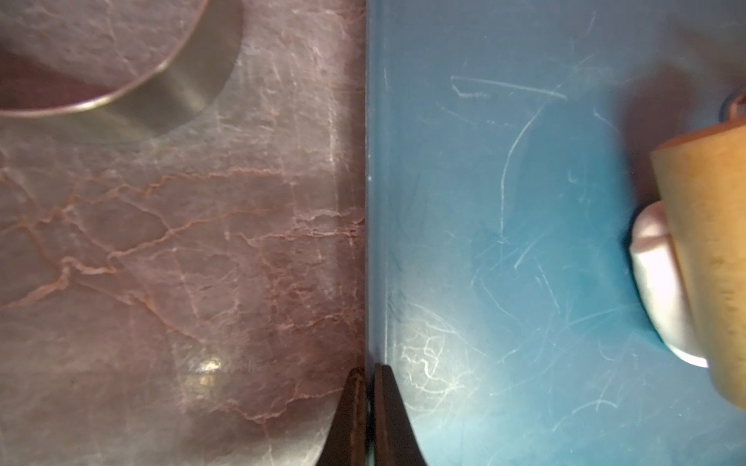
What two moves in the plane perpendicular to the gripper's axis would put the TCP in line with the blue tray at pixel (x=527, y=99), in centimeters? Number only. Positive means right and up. [6.0, 8.5]
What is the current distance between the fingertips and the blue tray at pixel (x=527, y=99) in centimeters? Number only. 11.5
